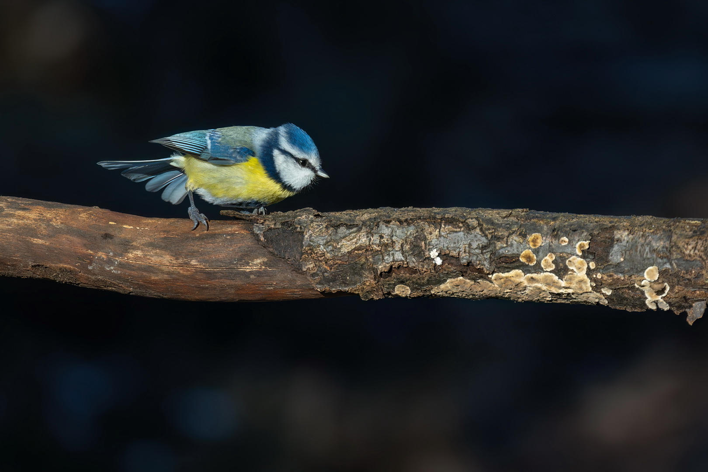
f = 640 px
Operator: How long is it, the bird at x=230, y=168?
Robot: That's around 5 in.
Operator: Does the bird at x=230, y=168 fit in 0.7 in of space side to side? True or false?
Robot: false
